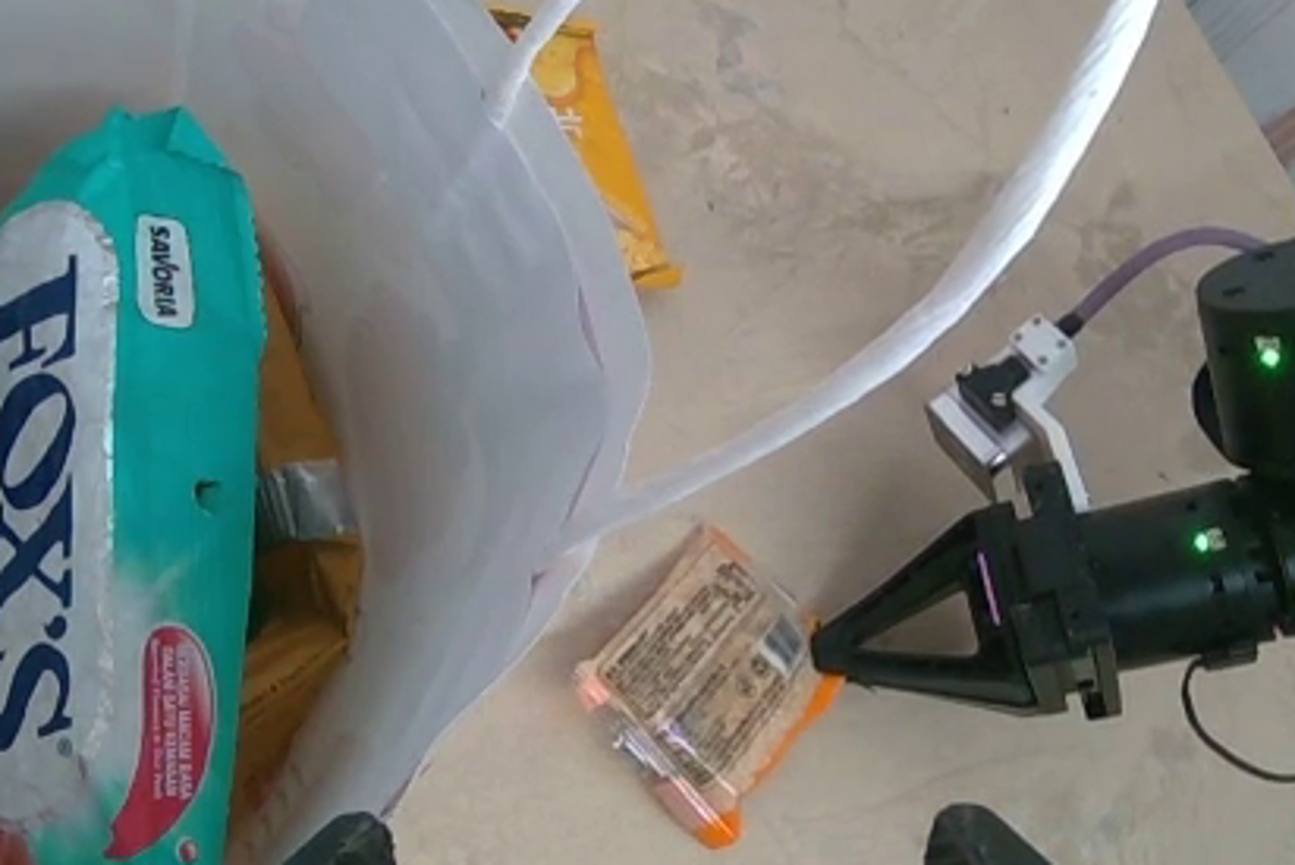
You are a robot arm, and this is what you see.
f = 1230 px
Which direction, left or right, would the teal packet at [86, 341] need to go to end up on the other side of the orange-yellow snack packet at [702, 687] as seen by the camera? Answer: right
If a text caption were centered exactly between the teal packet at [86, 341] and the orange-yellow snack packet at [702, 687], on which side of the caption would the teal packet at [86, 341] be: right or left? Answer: left
